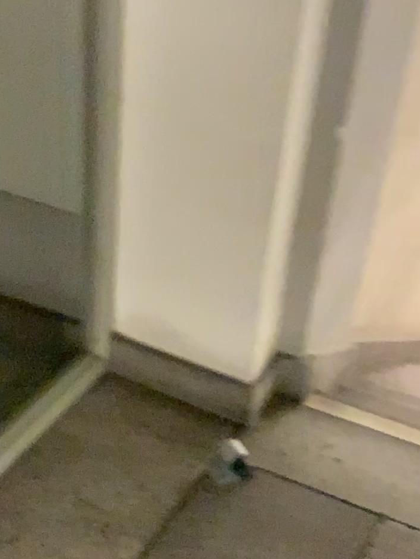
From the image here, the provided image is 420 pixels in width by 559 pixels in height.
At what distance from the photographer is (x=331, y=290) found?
212 cm

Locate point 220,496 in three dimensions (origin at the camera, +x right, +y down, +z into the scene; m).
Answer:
(0.02, 0.44, 1.92)

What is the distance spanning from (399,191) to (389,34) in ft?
2.97

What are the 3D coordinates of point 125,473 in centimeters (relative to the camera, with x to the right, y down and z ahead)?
(-17, 40, 194)

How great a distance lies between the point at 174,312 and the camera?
2122 mm

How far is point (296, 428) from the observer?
2098 millimetres

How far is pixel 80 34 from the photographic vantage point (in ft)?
6.80

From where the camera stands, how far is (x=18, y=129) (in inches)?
89.3

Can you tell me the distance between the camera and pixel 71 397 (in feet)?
6.97

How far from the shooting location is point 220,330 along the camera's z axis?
6.83 feet

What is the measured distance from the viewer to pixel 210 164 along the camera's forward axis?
1.91m

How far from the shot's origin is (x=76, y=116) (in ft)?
7.12

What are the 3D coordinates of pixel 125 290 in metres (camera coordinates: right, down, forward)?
(-0.19, 0.02, 2.15)
